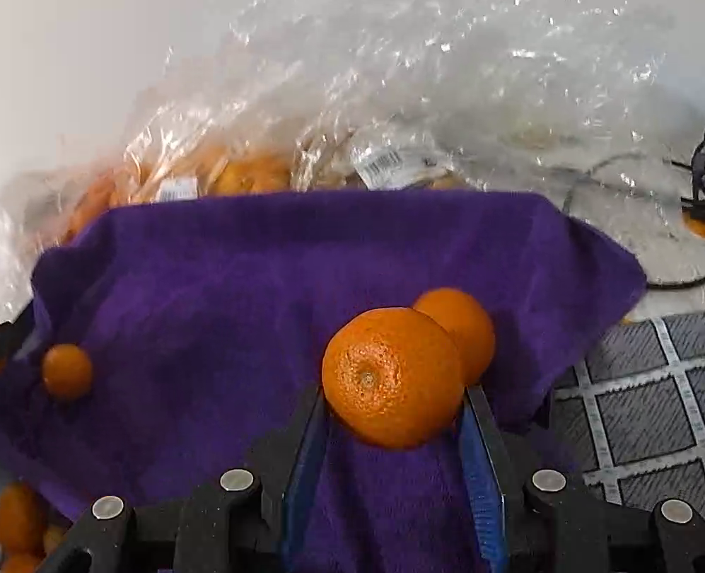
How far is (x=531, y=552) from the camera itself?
0.06 m

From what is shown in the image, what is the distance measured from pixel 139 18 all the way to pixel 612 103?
42.8cm

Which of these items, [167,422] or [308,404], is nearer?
[308,404]

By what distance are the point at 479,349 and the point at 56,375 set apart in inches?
8.56

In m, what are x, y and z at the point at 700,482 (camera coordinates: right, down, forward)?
(0.125, 0.073, 0.110)

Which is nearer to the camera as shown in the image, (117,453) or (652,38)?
(117,453)

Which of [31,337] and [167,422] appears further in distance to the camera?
[31,337]

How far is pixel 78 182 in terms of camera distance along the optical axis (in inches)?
14.58

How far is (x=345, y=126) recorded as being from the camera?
0.29m

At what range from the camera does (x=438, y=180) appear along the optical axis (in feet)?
0.82

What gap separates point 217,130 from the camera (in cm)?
33.9

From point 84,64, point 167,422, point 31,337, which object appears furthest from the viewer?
point 84,64

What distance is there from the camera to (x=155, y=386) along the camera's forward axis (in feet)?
0.69

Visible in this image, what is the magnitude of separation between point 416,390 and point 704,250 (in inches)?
8.60

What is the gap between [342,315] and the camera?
21.9 cm

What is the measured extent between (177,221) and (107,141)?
239 mm

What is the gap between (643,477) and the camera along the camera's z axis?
123 millimetres

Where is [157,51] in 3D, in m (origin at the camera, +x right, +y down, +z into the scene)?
(-0.199, -0.230, 0.358)

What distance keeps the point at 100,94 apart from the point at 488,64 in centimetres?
40.2

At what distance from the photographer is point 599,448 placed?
0.14m

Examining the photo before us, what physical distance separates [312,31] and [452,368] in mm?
308

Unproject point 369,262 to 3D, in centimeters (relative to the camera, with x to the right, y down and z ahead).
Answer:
(0.9, -1.3, 24.2)

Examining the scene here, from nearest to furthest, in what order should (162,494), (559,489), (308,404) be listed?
(559,489) < (308,404) < (162,494)
